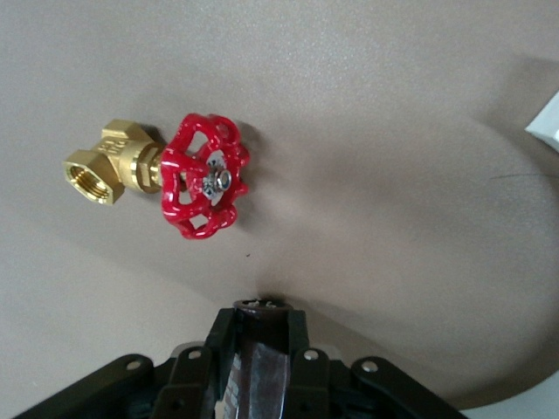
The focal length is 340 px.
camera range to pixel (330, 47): 14 centimeters.
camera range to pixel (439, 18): 12 centimeters.
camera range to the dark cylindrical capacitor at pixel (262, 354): 15 centimeters.
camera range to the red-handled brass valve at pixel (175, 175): 12 centimeters.
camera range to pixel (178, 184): 12 centimeters.
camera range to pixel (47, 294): 22 centimeters.
